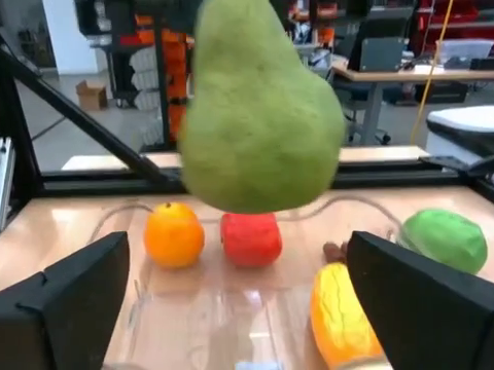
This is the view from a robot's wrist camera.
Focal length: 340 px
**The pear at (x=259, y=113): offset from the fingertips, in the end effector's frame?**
8 millimeters to the right, then 39 millimeters up, then 19 millimeters forward

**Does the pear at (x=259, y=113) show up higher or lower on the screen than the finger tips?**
higher

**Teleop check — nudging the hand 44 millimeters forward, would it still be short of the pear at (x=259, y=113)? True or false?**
false

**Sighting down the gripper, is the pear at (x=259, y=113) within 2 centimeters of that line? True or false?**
false

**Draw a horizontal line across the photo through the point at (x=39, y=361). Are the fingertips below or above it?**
above

